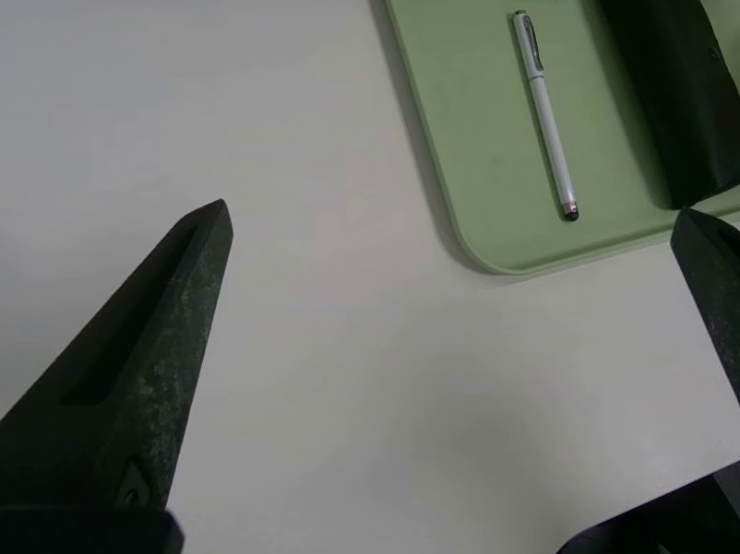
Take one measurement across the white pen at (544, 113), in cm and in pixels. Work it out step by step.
Actual size ~ 13.8 cm
Endpoints: (519, 11), (572, 220)
Apparent size = sqrt((572 - 519)**2 + (220 - 11)**2) = 216 px
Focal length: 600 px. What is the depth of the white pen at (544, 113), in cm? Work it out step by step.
Distance = focal length * actual size / apparent size = 600 * 13.8 / 216 = 38.3 cm
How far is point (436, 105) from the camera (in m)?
0.352
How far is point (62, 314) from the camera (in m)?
0.275
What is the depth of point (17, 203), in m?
0.280
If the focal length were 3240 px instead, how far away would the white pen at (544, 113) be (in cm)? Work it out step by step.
Distance = focal length * actual size / apparent size = 3240 * 13.8 / 216 = 207.0 cm
